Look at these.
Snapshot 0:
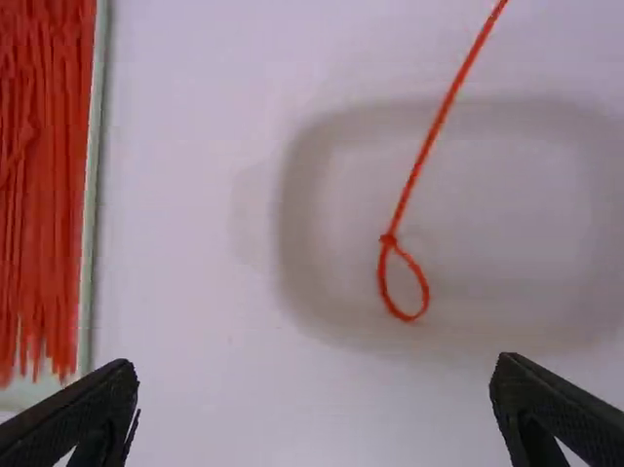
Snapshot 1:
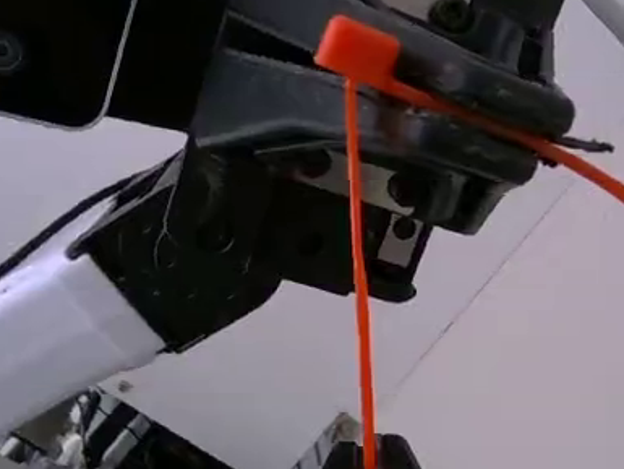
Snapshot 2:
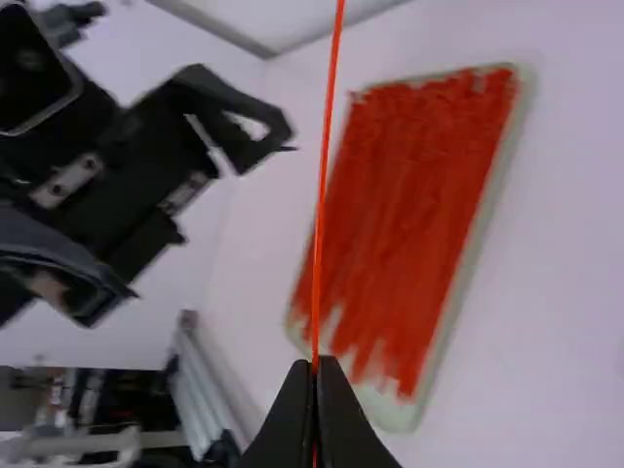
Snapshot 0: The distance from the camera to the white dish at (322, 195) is 24.9cm.
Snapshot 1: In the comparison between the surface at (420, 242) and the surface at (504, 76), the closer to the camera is the surface at (504, 76).
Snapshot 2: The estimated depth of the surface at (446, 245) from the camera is 36.7cm.
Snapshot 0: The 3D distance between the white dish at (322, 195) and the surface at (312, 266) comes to 4.7cm.
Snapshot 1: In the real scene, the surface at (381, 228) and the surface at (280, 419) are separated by 76.1cm, point to point.
